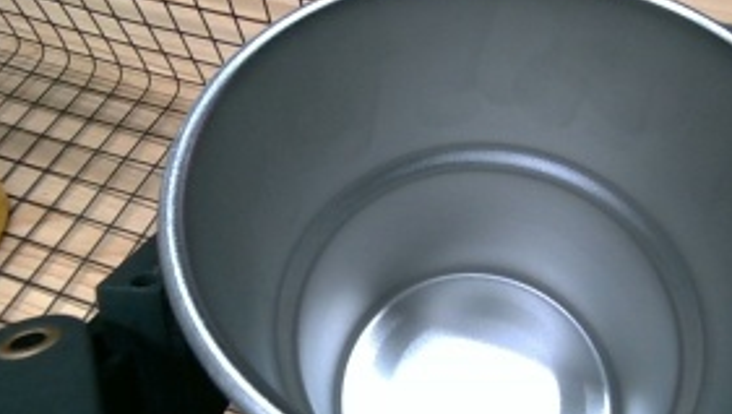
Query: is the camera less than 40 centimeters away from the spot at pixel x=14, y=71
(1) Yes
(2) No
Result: 1
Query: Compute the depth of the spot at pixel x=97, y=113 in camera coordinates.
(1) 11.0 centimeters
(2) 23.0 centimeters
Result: 2
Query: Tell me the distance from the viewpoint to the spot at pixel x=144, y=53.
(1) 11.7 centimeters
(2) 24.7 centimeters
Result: 2
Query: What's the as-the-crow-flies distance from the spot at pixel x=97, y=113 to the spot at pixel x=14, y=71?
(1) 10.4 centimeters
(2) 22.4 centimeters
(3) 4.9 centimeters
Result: 3
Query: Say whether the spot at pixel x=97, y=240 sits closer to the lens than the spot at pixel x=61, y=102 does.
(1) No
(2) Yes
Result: 2
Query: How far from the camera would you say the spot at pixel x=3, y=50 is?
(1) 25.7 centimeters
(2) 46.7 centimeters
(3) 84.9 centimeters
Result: 1
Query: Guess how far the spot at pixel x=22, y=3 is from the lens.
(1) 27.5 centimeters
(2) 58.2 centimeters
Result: 1
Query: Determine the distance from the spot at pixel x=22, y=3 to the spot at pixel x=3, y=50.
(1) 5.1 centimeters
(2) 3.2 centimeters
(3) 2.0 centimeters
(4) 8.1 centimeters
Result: 2
